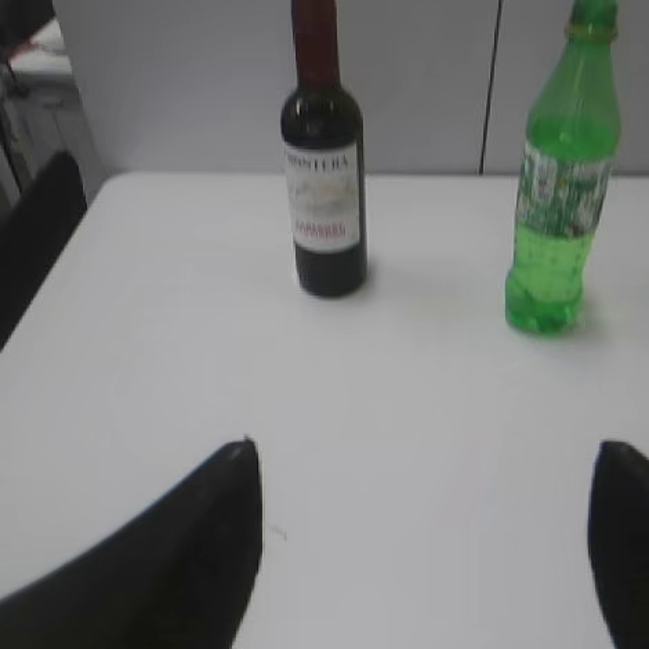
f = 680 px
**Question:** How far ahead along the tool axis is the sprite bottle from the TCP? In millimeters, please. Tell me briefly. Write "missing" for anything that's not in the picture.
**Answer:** 348 mm.

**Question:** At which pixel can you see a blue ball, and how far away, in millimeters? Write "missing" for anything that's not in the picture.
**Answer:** missing

